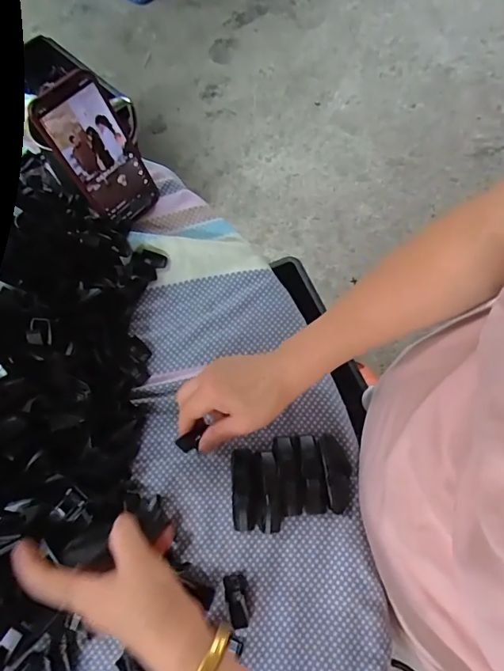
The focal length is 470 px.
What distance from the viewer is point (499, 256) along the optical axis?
332 millimetres

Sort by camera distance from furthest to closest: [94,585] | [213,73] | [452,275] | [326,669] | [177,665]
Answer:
1. [213,73]
2. [326,669]
3. [452,275]
4. [94,585]
5. [177,665]

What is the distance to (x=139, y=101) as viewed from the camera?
1.744 m

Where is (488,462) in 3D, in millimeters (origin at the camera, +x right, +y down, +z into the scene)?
(115, 62, 227)

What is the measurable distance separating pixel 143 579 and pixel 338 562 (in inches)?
8.01

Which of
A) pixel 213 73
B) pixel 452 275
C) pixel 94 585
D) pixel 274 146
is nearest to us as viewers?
pixel 94 585

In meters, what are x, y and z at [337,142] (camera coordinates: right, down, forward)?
(0.304, -0.683, 1.647)

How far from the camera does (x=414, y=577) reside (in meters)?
0.323

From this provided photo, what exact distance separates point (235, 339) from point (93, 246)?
0.188 meters

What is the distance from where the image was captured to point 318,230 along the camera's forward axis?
1.494 metres

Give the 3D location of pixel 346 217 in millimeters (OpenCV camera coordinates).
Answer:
(313, -389, 1536)

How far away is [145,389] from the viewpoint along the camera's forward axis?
48.6 cm

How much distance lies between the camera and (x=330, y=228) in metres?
1.495

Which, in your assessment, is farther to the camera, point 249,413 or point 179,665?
point 249,413

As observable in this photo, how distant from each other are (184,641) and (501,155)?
180.7cm

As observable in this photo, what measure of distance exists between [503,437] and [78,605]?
0.283 meters

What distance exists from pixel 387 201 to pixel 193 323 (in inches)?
47.47

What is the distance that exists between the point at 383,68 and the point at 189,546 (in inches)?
73.66

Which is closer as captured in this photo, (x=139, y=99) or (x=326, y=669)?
(x=326, y=669)

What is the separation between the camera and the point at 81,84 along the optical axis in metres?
0.463

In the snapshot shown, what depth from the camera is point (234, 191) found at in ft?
5.280

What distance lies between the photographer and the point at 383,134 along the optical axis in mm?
1706
